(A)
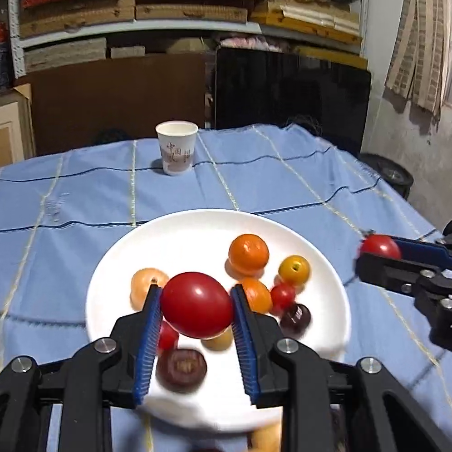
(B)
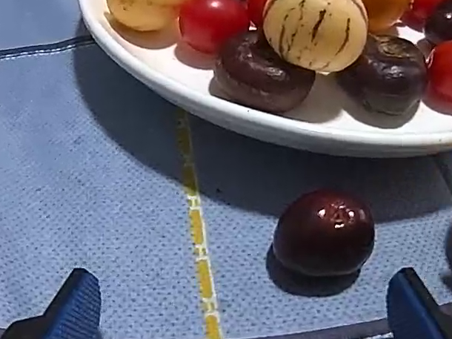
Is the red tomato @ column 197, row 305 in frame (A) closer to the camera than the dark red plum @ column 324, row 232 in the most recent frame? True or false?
true
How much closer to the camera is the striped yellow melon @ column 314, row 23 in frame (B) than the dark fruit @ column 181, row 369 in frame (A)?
4.4 cm
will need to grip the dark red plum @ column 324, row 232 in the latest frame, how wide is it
3.1 cm
